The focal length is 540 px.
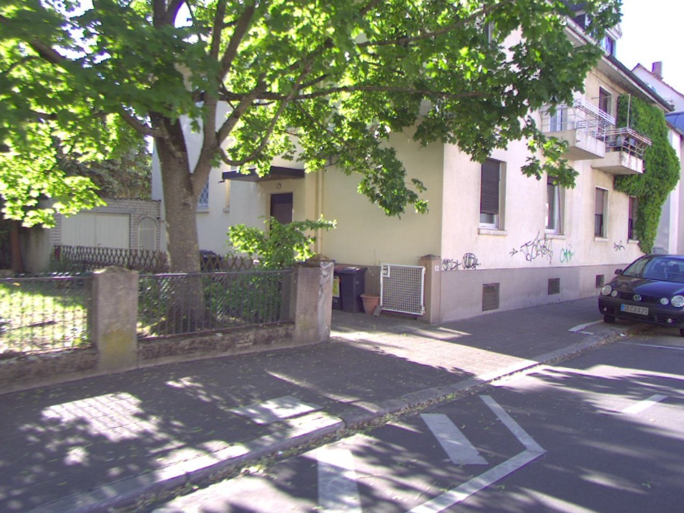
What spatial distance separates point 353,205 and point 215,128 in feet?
19.5

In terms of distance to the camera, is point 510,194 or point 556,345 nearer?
point 556,345

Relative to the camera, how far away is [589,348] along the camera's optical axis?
896 centimetres

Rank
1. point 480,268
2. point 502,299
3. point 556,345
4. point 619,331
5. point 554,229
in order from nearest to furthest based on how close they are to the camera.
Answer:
point 556,345, point 619,331, point 480,268, point 502,299, point 554,229

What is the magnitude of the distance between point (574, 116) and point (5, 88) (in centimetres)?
1475

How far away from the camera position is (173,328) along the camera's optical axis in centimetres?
635

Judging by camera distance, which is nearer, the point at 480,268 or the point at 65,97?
the point at 65,97

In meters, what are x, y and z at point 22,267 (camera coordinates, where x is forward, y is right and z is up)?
(16.03, -9.90, -0.32)

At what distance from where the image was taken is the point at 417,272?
1070cm

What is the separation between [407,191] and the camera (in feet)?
31.6

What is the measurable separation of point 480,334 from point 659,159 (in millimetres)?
14642

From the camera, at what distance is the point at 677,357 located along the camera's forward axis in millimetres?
8353

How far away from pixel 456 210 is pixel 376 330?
3.18 meters

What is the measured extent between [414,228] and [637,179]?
38.0 ft

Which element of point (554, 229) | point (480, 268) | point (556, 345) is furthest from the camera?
point (554, 229)

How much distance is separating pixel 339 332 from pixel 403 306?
229 centimetres

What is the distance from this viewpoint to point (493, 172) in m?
12.3

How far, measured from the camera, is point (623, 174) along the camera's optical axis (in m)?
18.5

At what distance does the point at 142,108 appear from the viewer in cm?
469

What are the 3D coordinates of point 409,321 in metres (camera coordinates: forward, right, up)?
(10.23, 1.25, -1.18)

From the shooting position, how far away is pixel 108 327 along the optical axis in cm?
554

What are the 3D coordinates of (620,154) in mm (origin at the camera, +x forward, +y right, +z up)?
(16381, 8150, 2881)
